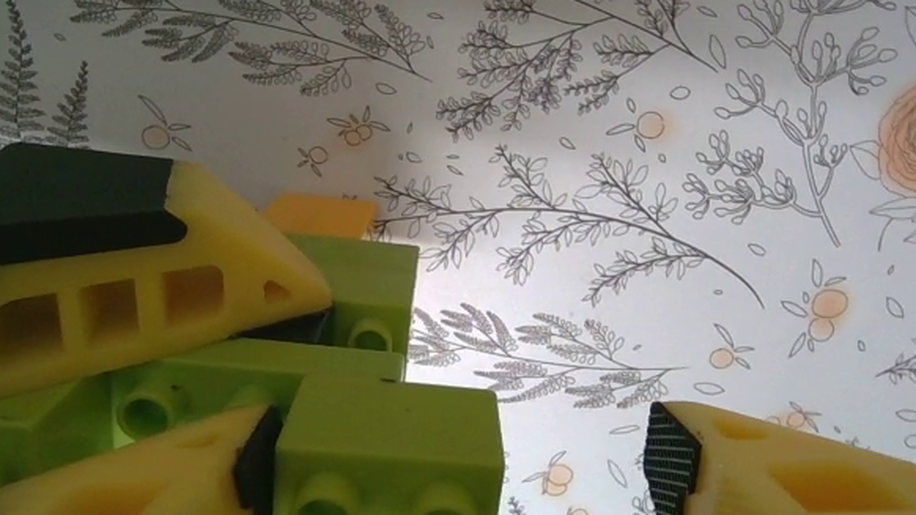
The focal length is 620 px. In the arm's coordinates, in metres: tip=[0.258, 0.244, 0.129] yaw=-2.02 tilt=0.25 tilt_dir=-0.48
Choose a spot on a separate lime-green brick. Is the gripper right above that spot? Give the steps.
Separate lime-green brick: pixel (389, 468)
Going straight down, the gripper lands at: (467, 433)
Gap right in the image ≈ -0.011 m
Gap up in the image ≈ 0.002 m
Image right, in the arm's axes = (cos(yaw), sin(yaw)) = (cos(-2.02), sin(-2.02)) = (-0.434, -0.901)
Image up, in the arm's axes = (-sin(yaw), cos(yaw)) = (0.901, -0.434)
Move = gap right × image right + gap up × image up = -0.011 × (-0.434, -0.901) + 0.002 × (0.901, -0.434) = (0.007, 0.009) m
Target = tip + move = (0.258, 0.244) + (0.007, 0.009) = (0.265, 0.253) m
Distance to move = √(0.007² + 0.009²) = 0.011 m
Lined up (within 0.02 m)? 0.011 < 0.02, so yes
